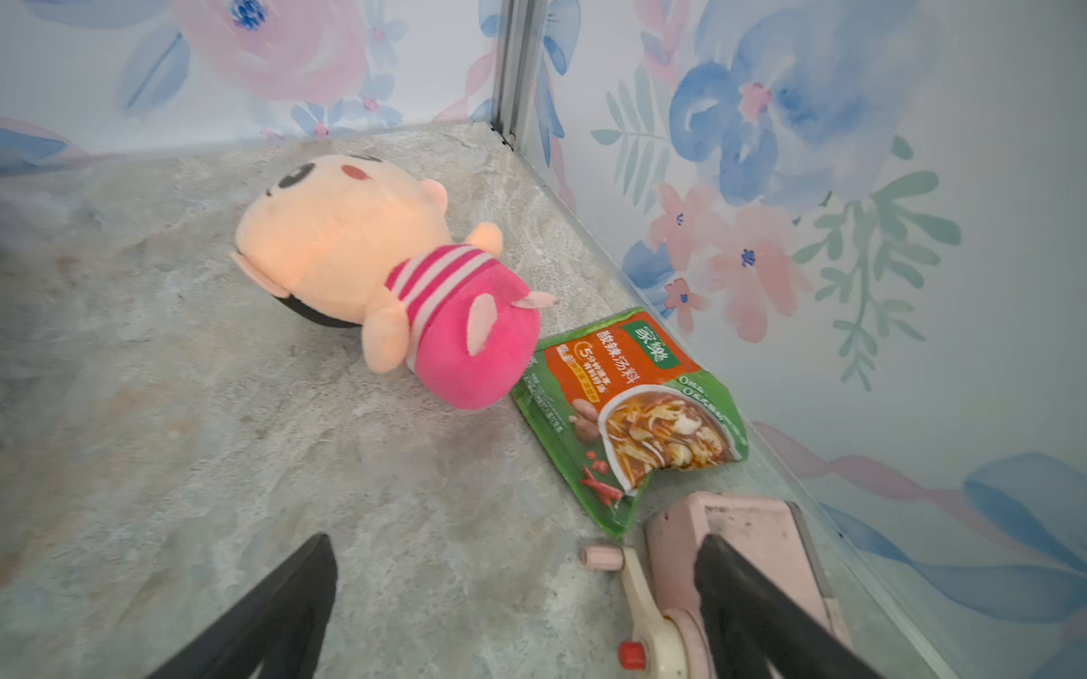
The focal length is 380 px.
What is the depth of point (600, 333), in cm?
29.8
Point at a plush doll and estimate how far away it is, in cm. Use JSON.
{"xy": [377, 264], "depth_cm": 21.1}
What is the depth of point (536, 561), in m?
0.210
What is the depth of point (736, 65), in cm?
25.9
